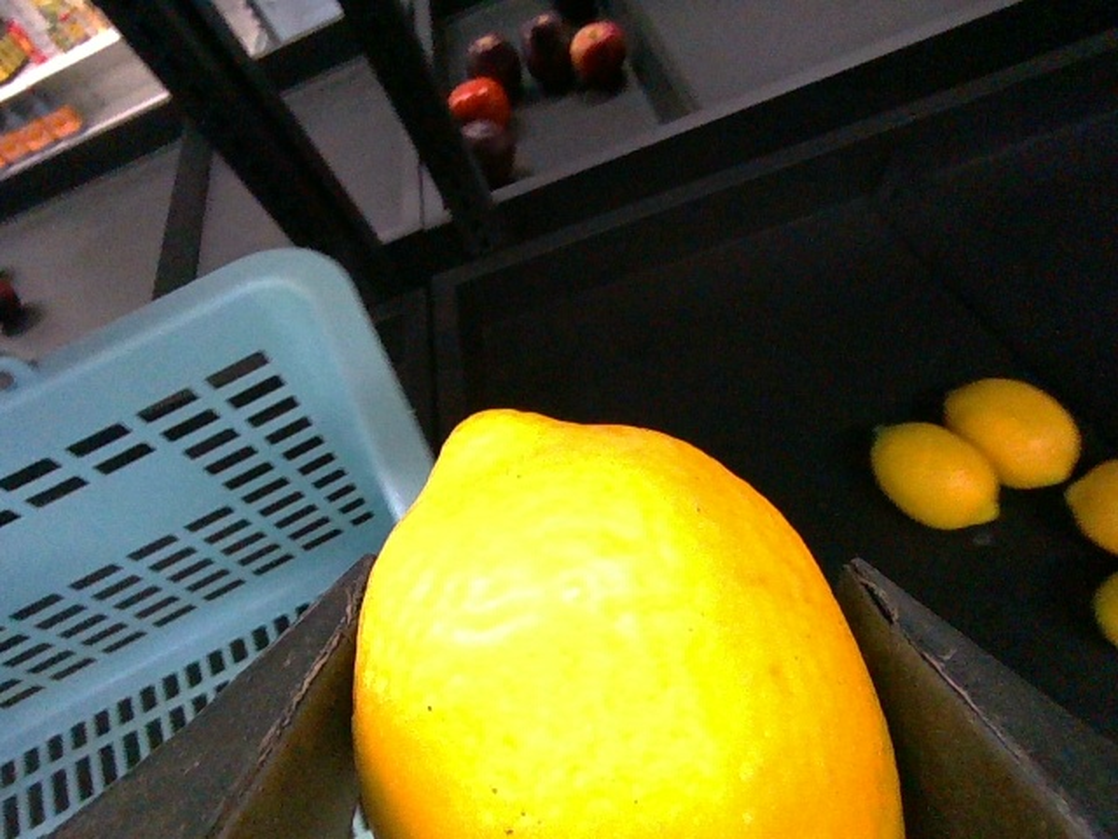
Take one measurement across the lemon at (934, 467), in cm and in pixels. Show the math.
Actual size: about 7.1 cm
Opposite edges: (934, 425), (934, 526)
Apparent size = 526 - 425 = 101 px
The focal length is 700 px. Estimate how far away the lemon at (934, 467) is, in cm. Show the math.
Depth = focal length * actual size / apparent size = 700 * 7.1 / 101 = 49.2 cm
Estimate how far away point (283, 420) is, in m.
0.311
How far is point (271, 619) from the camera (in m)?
0.399
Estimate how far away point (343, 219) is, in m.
0.726
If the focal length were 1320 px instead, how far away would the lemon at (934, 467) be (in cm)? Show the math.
Depth = focal length * actual size / apparent size = 1320 * 7.1 / 101 = 92.8 cm
